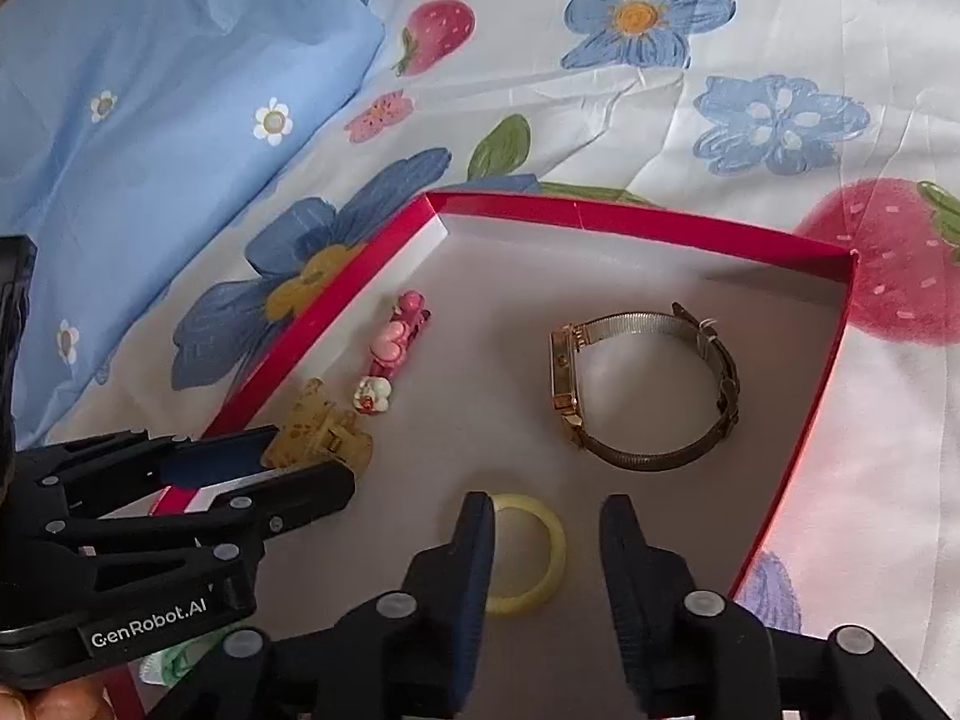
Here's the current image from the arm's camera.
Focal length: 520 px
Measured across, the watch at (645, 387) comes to 0.058 m.
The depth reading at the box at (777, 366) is 0.149 m.
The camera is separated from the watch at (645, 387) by 0.167 m.
